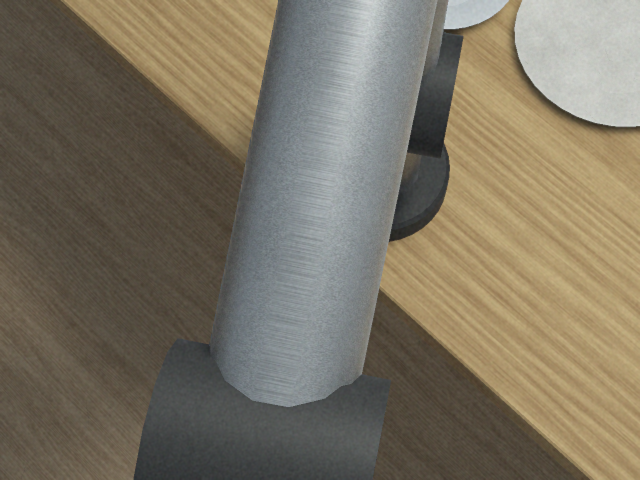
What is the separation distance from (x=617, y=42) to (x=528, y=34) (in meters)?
0.096

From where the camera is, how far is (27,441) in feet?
5.970

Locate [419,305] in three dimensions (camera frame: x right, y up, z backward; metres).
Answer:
(0.096, -0.063, -1.242)

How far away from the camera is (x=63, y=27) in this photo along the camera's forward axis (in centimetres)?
210.7

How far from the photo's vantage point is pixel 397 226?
1240 mm

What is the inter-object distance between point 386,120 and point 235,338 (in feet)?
0.447

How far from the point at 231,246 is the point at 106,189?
1.337 m

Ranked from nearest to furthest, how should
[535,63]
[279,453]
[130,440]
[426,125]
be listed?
[279,453], [426,125], [535,63], [130,440]

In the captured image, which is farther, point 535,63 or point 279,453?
point 535,63

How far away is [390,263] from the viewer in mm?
1260

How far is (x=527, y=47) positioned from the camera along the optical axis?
4.426 ft

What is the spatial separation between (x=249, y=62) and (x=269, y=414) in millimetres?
757

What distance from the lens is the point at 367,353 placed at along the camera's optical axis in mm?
1878

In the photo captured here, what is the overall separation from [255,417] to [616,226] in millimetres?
716

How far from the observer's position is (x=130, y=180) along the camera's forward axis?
6.536ft

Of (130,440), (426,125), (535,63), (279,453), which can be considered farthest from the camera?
(130,440)

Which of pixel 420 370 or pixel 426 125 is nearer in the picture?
pixel 426 125

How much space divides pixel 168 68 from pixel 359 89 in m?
0.728

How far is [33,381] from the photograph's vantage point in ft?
6.090

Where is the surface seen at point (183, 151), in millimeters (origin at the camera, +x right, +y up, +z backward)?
(-214, 138, -2014)

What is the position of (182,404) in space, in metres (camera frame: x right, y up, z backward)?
(-0.070, -0.083, -0.652)

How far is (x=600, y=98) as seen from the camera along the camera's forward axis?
52.33 inches
